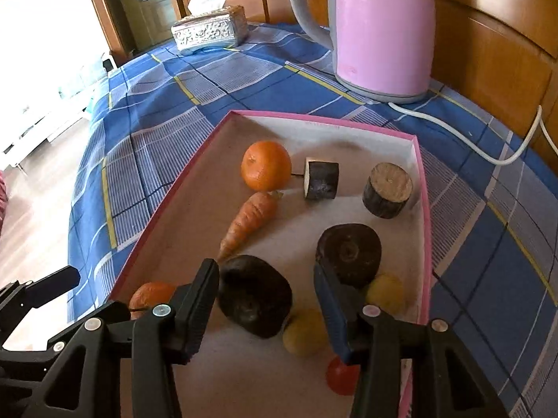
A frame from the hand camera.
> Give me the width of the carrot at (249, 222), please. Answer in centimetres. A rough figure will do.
It measures about 2 centimetres.
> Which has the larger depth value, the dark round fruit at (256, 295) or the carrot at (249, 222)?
The carrot lies farther out.
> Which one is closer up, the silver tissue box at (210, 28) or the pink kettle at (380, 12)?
Should be the pink kettle.
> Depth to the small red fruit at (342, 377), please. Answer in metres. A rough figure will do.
The camera is 0.09 metres from the small red fruit at (342, 377).
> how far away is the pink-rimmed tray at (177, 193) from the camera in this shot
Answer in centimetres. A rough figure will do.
Somewhere near 18 centimetres.
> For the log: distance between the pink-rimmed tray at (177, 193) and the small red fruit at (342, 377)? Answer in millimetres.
I get 166 millimetres.
